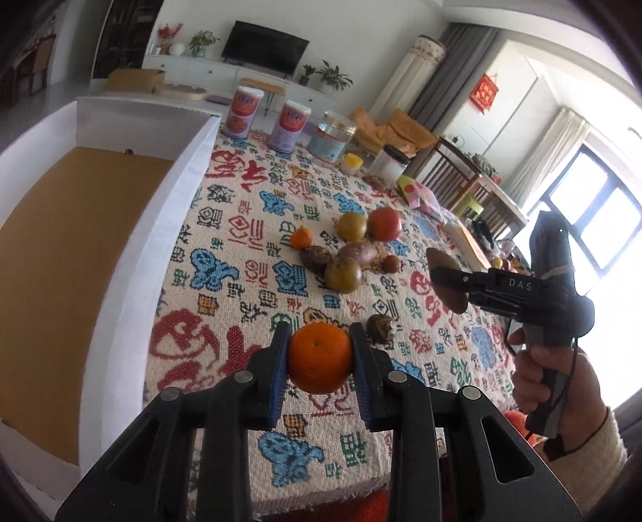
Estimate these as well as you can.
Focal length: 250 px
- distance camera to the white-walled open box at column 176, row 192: 7.8 in
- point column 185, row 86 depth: 72.9 in
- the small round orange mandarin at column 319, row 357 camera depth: 3.8 in
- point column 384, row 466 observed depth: 7.6 in
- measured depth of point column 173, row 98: 67.1 in
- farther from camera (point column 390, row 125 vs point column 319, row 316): point column 390, row 125
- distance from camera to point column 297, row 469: 6.6 in
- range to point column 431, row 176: 88.6 in
